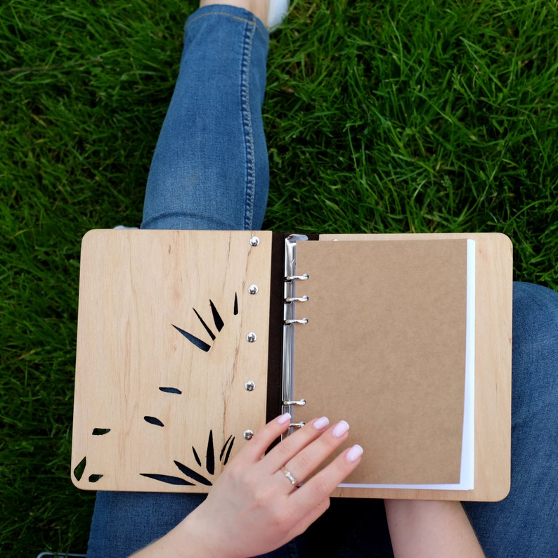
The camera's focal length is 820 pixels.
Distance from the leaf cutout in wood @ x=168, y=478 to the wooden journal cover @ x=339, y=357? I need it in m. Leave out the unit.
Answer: 0.185
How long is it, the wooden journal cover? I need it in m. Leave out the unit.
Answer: 0.371
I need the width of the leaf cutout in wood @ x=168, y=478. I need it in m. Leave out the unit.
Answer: 0.008
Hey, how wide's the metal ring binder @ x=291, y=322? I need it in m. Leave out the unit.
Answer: 0.019
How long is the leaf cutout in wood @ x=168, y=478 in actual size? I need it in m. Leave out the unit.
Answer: 0.048
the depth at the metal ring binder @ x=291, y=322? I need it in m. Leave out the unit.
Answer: 0.708
